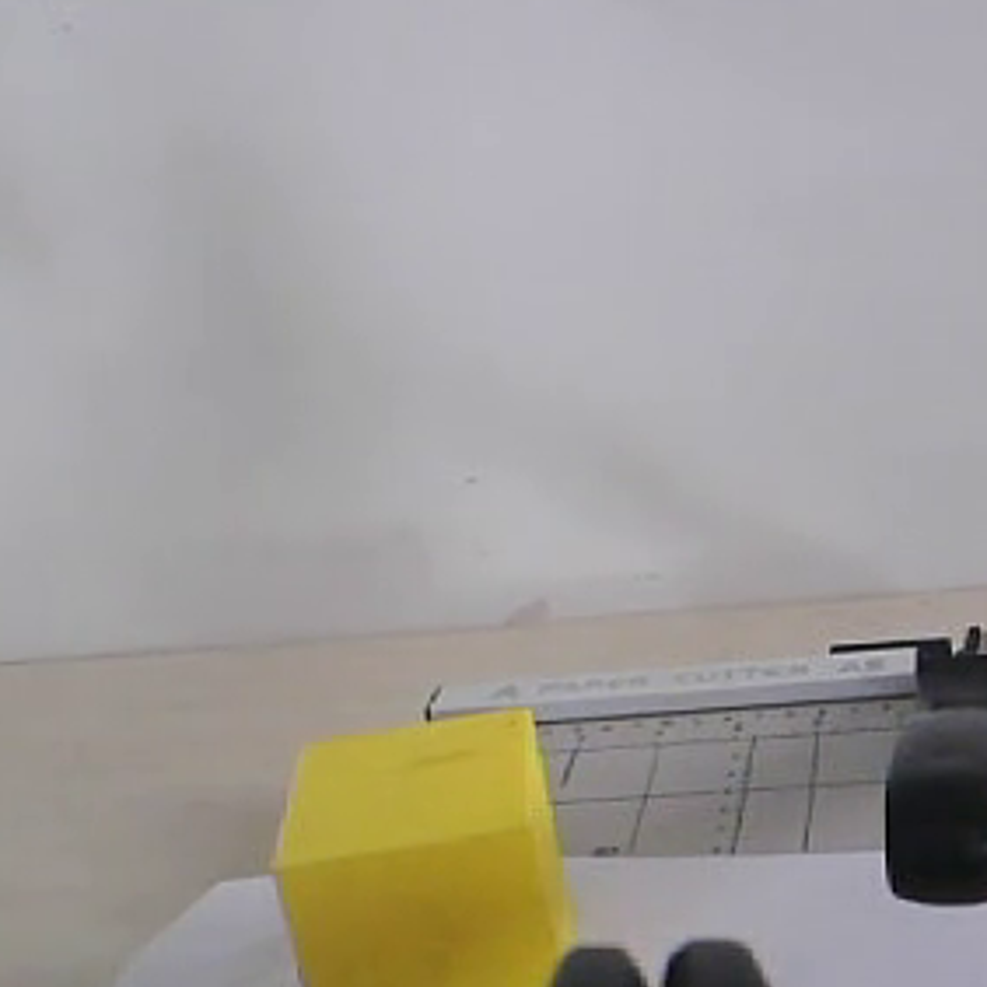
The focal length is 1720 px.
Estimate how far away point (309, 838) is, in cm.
39.7
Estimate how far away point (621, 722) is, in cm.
55.5
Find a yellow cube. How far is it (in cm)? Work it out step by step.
Position in the image: (414, 862)
Endpoints: (289, 916), (561, 867)
Apparent span = sqrt((561 - 289)^2 + (916 - 867)^2) = 276 px
Actual span: about 6.3 cm
Depth = focal length * actual span / apparent span = 1720 * 6.3 / 276 = 39.3 cm
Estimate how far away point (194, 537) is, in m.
0.746
